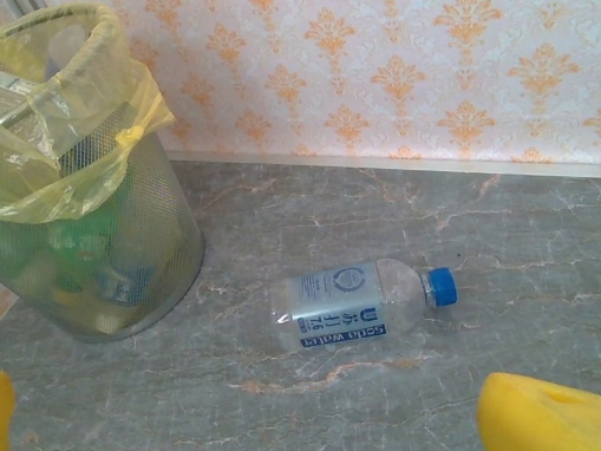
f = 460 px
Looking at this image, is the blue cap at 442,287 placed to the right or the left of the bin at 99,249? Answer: right
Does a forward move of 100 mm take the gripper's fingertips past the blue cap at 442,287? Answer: no
